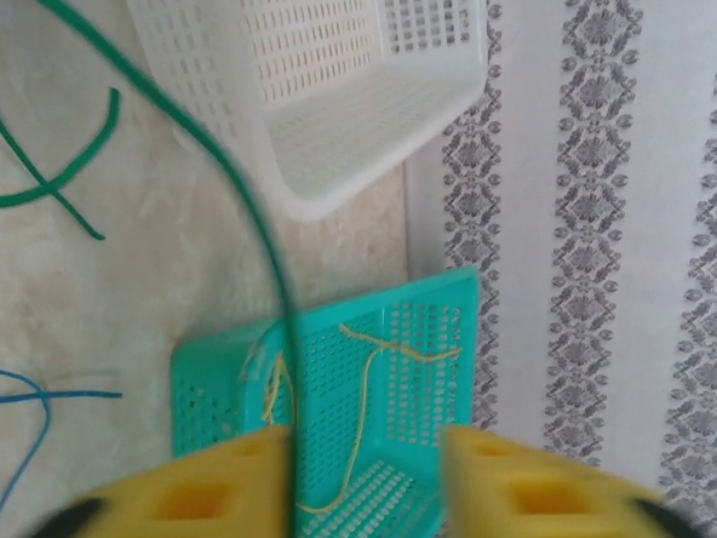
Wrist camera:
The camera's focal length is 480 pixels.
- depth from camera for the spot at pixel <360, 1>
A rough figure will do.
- ~44 centimeters
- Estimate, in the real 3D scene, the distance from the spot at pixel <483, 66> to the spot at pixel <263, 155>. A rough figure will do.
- ~33 centimeters
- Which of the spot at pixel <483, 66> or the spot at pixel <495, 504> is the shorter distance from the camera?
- The spot at pixel <495, 504>
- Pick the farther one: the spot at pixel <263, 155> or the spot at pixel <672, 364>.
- The spot at pixel <672, 364>
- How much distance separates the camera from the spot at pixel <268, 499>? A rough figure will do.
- ~7 centimeters
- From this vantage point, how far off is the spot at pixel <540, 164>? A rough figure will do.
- ~52 centimeters
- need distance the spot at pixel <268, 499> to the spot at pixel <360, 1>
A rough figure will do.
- ~47 centimeters
